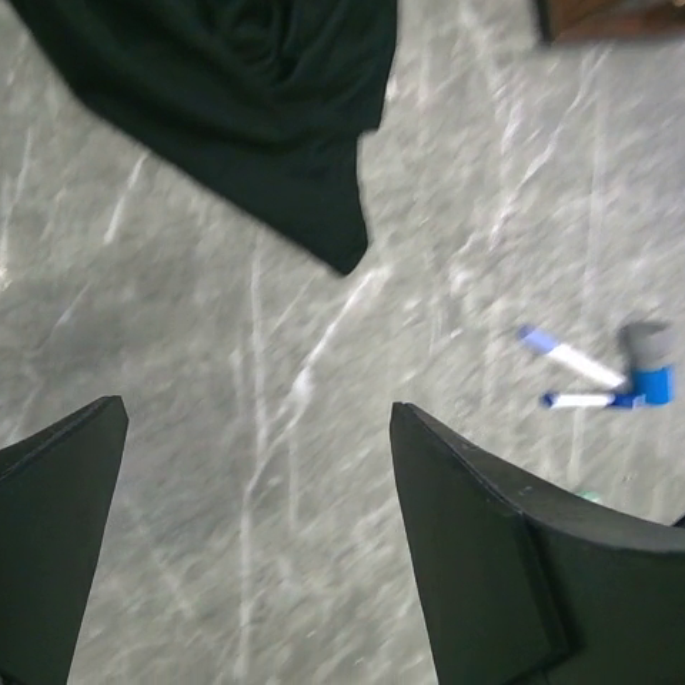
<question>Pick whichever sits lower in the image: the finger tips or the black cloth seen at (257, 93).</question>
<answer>the finger tips</answer>
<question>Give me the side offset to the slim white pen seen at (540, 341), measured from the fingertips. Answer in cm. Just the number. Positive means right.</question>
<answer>+19.2</answer>
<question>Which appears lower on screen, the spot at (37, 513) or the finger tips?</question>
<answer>the spot at (37, 513)</answer>
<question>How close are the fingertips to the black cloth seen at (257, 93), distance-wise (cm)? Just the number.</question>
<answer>17.2</answer>
